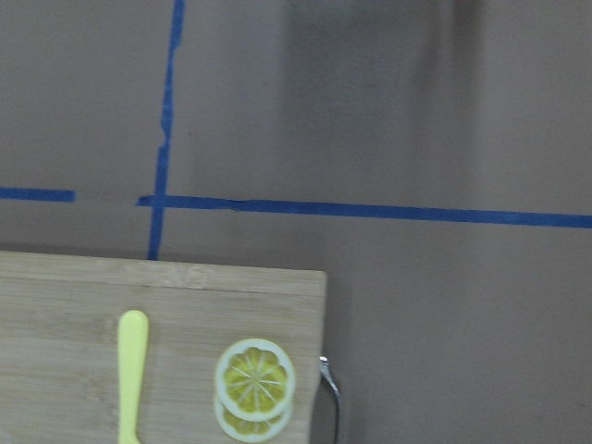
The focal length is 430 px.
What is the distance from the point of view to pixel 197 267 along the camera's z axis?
33.0 centimetres

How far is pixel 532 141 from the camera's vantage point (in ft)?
1.10

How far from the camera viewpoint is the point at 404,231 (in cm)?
33.8

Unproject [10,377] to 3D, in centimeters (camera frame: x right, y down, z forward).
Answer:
(-22.4, 12.3, 33.2)

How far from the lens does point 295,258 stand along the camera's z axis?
0.34 metres

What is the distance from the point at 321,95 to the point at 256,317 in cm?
18.4

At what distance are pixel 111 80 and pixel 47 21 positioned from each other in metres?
0.08

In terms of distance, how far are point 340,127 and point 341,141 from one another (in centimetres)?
1.1

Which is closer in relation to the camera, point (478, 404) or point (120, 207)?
point (478, 404)

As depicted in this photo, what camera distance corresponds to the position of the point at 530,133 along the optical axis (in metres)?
0.34

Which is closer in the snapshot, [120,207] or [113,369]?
[113,369]

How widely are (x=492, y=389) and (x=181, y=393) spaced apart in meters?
0.24

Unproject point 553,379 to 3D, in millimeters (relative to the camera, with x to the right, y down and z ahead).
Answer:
(195, 121, 324)

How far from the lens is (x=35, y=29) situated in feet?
1.21

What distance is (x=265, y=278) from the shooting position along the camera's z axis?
326 millimetres

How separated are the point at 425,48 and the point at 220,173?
0.19m

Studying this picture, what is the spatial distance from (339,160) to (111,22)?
0.746 feet

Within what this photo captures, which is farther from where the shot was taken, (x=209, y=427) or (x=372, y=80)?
(x=372, y=80)

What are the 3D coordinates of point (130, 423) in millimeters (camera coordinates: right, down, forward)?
(-125, 152, 320)

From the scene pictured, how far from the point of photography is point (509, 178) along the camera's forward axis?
335 mm

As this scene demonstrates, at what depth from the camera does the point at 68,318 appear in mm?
333
